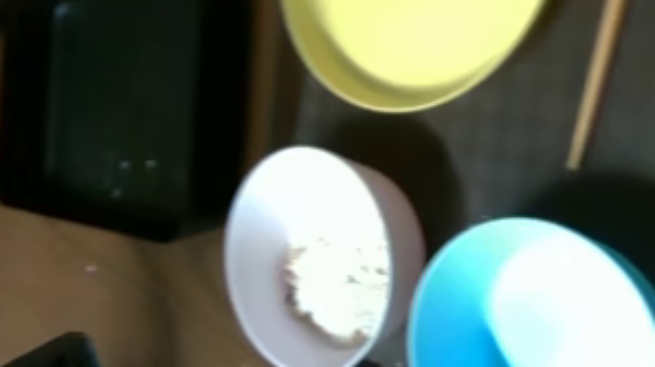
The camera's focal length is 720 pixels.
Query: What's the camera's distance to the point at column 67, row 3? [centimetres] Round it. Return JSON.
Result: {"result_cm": 63}
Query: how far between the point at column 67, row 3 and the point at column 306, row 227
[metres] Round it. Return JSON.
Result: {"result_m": 0.34}
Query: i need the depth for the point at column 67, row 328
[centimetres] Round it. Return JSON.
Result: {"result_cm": 64}
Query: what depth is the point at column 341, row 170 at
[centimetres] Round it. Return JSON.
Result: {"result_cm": 38}
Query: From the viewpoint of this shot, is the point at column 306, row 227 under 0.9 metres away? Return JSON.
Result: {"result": true}
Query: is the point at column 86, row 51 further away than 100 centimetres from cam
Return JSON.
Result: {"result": false}
